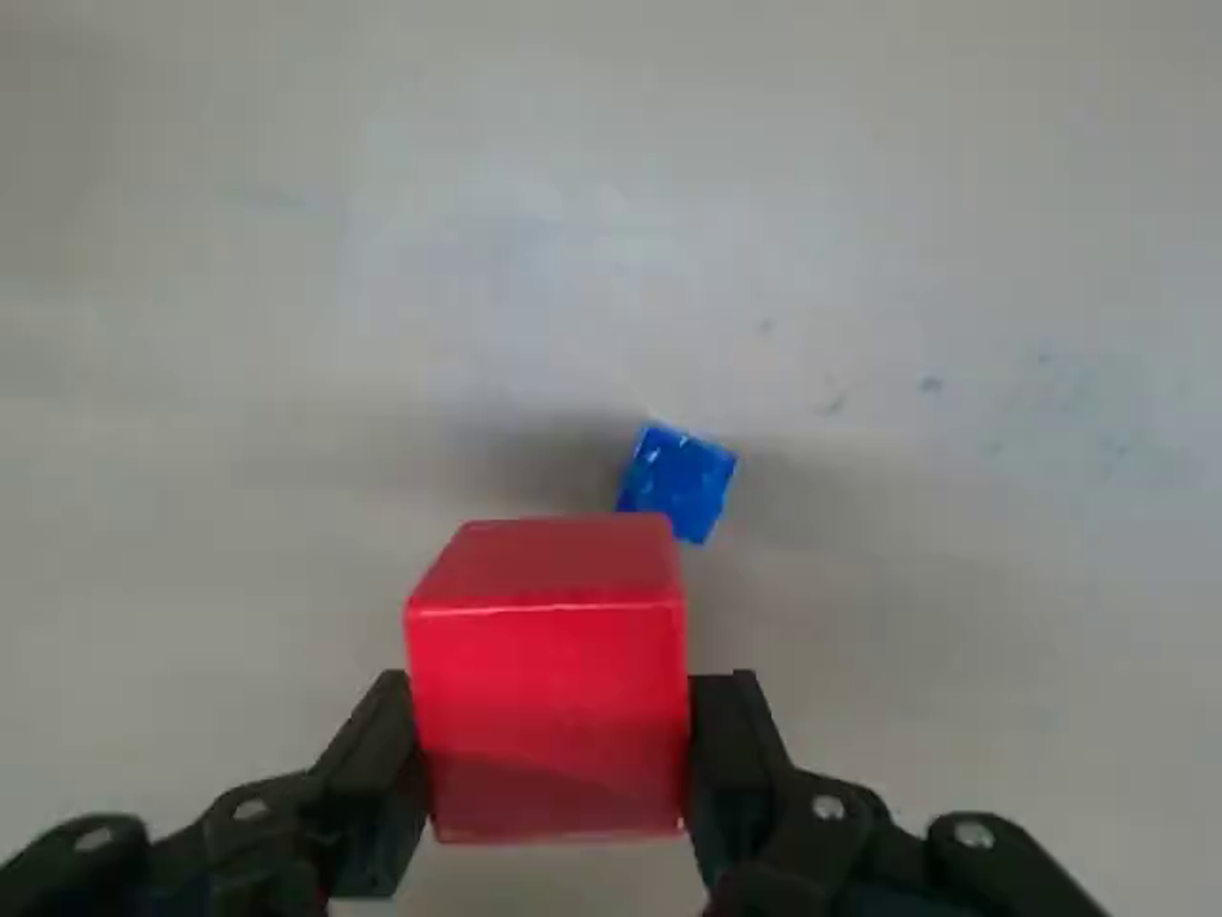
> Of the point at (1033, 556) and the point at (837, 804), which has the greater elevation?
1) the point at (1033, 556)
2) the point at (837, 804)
2
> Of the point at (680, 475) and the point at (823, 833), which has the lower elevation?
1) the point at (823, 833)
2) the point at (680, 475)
2
